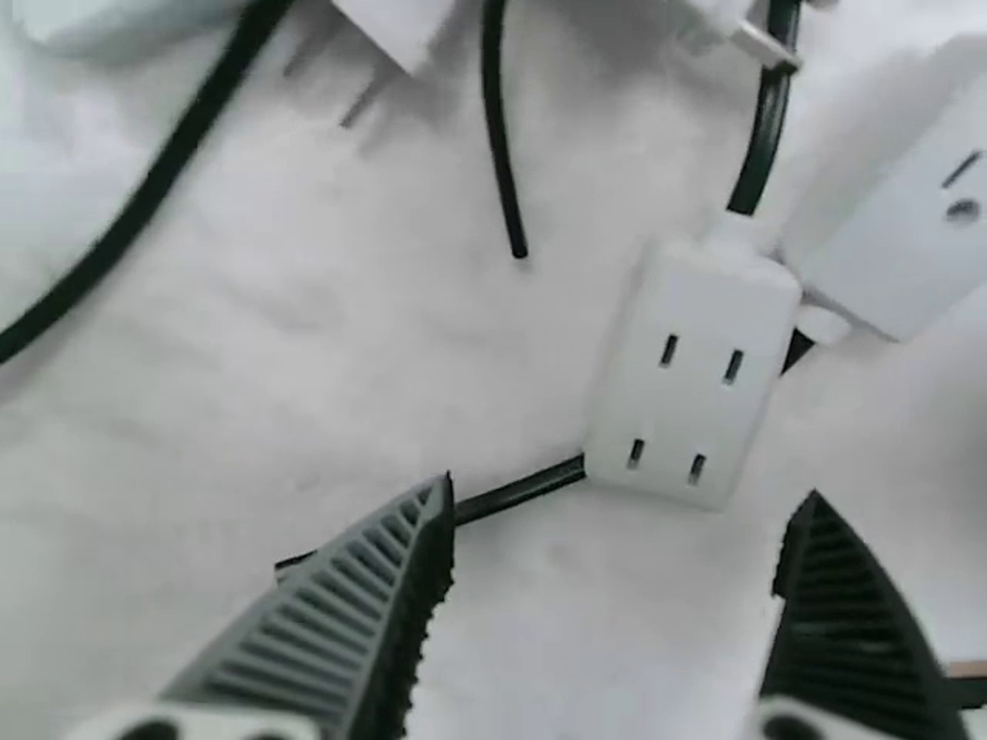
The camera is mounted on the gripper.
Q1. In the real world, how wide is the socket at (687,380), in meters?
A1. 0.032 meters

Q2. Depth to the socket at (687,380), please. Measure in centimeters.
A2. 14.0 centimeters

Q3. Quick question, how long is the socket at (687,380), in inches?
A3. 2.2 inches

